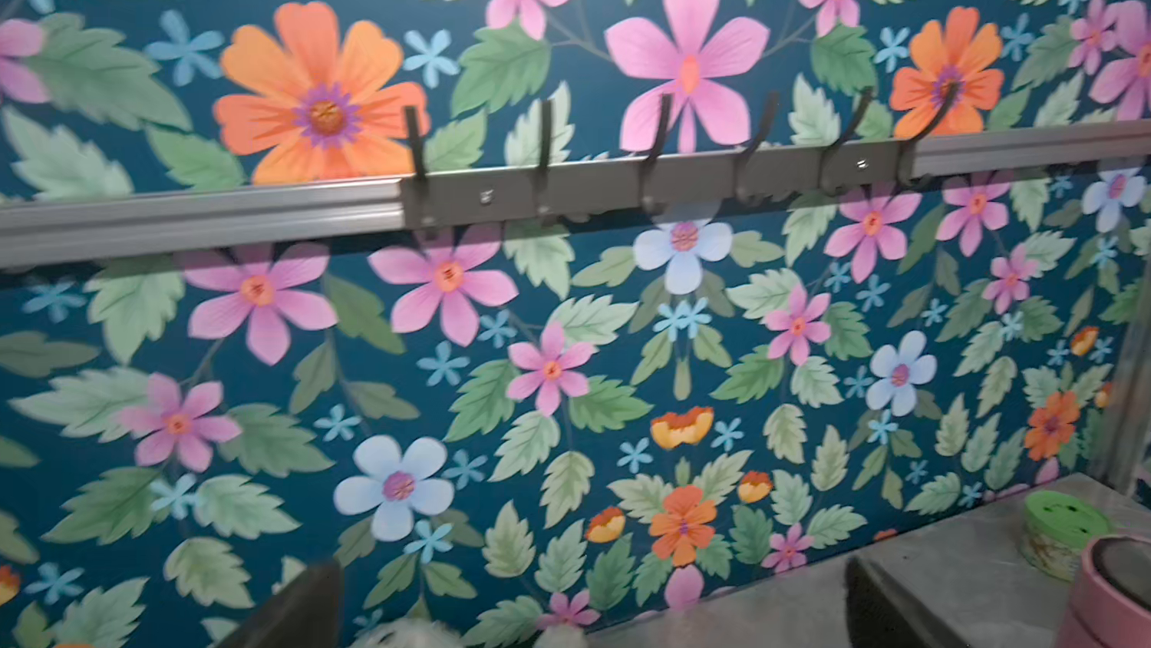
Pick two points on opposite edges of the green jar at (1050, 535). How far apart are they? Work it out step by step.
True size ≈ 8.2 cm
Opposite edges: (1030, 561), (1080, 500)
Size in the image = √((1080 - 1030)² + (561 - 500)²) = 79 px
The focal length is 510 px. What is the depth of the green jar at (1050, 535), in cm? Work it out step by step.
Distance from the camera = focal length · true size / size in the image = 510 · 8.2 / 79 = 52.9 cm
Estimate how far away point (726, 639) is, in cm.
47.2
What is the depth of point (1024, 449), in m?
0.63
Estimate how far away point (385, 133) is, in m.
0.34
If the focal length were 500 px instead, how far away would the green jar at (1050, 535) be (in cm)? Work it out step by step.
Distance from the camera = focal length · true size / size in the image = 500 · 8.2 / 79 = 51.9 cm
